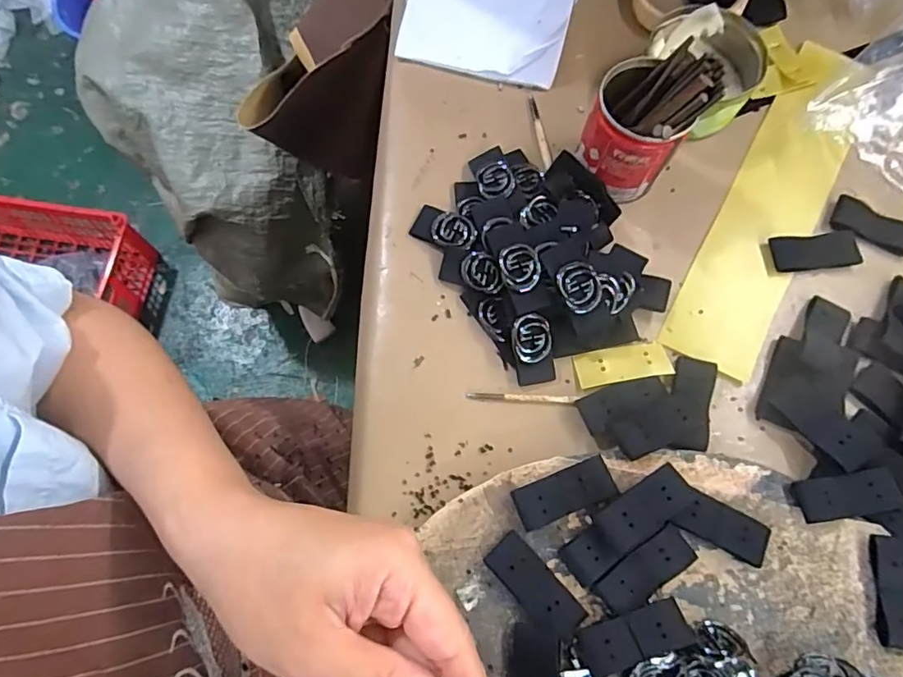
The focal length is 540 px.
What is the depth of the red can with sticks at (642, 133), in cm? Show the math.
Opposite edges: (720, 61), (612, 200)
Actual span ≈ 11.9 cm
Apparent span = sqrt((720 - 612)^2 + (200 - 61)^2) = 176 px
Depth = focal length * actual span / apparent span = 540 * 11.9 / 176 = 36.5 cm
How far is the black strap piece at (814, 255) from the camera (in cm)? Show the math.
Opposite edges: (770, 257), (859, 248)
Actual span ≈ 6.4 cm
Apparent span = sqrt((859 - 770)^2 + (257 - 248)^2) = 89 px
Depth = focal length * actual span / apparent span = 540 * 6.4 / 89 = 38.8 cm
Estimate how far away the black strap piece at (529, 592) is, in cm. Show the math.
Opposite edges: (495, 545), (573, 636)
Actual span ≈ 6.9 cm
Apparent span = sqrt((573 - 495)^2 + (636 - 545)^2) = 120 px
Depth = focal length * actual span / apparent span = 540 * 6.9 / 120 = 31.1 cm
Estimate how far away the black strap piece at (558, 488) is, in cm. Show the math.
Opposite edges: (518, 515), (610, 475)
Actual span ≈ 6.1 cm
Apparent span = sqrt((610 - 518)^2 + (515 - 475)^2) = 100 px
Depth = focal length * actual span / apparent span = 540 * 6.1 / 100 = 32.9 cm
